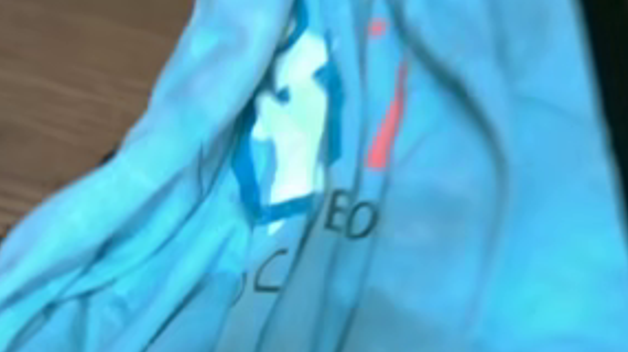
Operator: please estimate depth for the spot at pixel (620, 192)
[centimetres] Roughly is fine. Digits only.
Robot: 23
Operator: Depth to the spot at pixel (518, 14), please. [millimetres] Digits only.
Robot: 250
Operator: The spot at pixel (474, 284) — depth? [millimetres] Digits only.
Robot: 214
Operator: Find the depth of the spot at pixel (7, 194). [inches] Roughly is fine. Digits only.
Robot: 12
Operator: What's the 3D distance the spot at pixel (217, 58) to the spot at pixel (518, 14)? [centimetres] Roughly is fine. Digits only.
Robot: 10
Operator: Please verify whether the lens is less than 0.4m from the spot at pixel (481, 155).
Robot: Yes
